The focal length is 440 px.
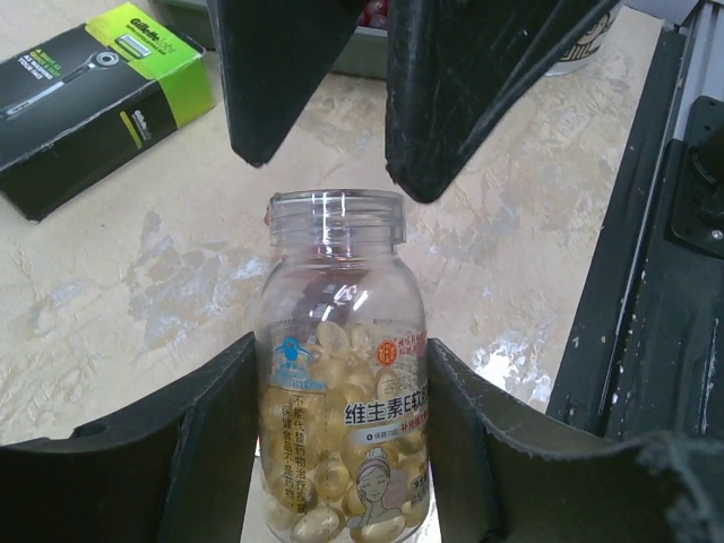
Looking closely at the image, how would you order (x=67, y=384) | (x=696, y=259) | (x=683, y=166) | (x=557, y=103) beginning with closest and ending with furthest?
(x=67, y=384), (x=696, y=259), (x=683, y=166), (x=557, y=103)

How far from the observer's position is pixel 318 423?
10.9 centimetres

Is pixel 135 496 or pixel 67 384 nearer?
pixel 135 496

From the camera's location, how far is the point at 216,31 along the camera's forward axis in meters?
0.140

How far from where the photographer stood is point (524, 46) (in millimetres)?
90

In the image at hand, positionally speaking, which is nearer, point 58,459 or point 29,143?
point 58,459

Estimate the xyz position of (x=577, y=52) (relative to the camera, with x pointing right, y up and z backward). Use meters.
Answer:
(0.215, 0.230, -0.451)

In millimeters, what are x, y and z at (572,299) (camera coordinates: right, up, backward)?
(163, -19, -351)

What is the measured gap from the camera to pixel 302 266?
0.385ft

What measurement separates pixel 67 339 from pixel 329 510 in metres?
0.274

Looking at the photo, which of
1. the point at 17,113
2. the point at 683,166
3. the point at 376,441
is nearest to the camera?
the point at 376,441

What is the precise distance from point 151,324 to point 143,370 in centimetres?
3.3

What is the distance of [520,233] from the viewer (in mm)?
375

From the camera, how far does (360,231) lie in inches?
4.50

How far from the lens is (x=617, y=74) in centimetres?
48.1

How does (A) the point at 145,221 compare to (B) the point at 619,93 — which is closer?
(A) the point at 145,221

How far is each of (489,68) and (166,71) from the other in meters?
0.343

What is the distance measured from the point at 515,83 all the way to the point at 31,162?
13.56 inches

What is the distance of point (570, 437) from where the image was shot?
6.9cm

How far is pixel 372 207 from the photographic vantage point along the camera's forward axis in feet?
0.373

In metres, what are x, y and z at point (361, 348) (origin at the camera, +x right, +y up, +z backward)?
(-0.002, -0.018, -0.110)

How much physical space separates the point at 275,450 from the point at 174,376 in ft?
0.689

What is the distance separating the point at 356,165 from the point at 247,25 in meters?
0.252
